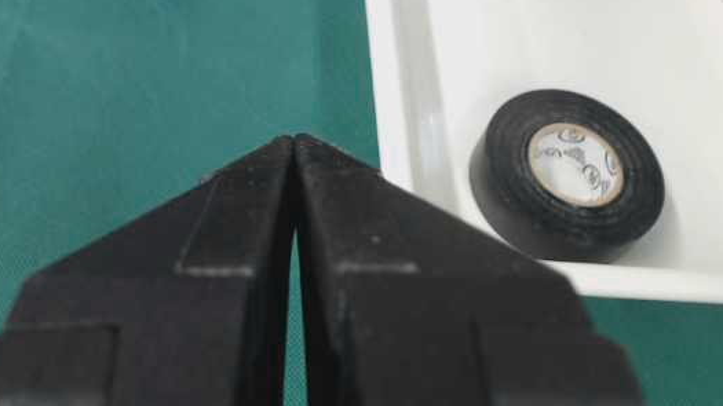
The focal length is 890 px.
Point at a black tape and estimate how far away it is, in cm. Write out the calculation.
Pixel: (551, 227)
Edges: (483, 137), (653, 222)
Size in the image = sqrt((653 - 483)**2 + (222 - 137)**2) = 190 px
Physical size ~ 6.5 cm
Distance = focal length * physical size / size in the image = 890 * 6.5 / 190 = 30.4 cm
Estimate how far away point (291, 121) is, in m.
0.338
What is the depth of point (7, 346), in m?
0.068
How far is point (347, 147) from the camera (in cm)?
33.4
